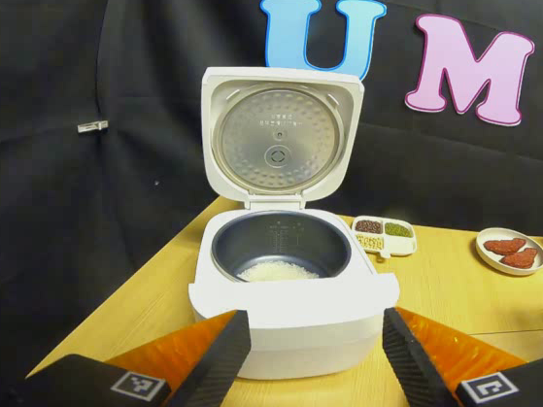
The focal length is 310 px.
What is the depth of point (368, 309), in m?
0.275
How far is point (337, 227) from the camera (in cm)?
50.6
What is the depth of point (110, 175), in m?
0.848
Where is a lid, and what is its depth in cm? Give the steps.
Location: (279, 115)
Edge pixels: (202, 137), (354, 137)
Size in pixels = 354 - 202 = 152 px
Actual size: about 23.4 cm
Depth = focal length * actual size / size in pixels = 310 * 23.4 / 152 = 47.7 cm
